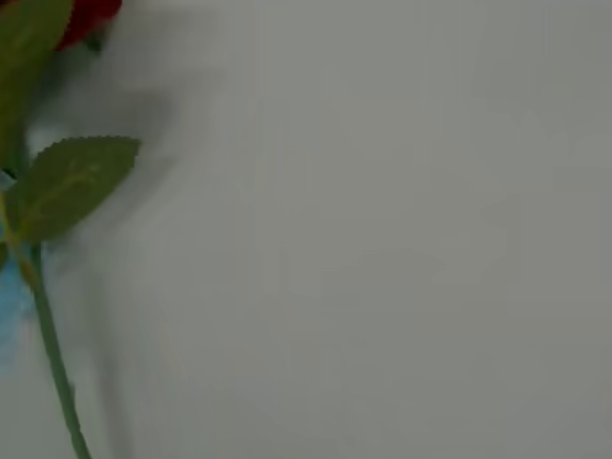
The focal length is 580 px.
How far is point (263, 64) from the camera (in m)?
0.217
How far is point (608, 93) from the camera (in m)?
0.193
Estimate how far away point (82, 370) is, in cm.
26.0
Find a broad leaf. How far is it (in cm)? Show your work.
Pixel: (60, 185)
Endpoints: (16, 231), (110, 137)
Apparent span = √((110 − 16)² + (231 − 137)²) = 133 px
True span ≈ 5.1 cm
Distance from the camera = focal length × true span / apparent span = 580 × 5.1 / 133 = 22.2 cm
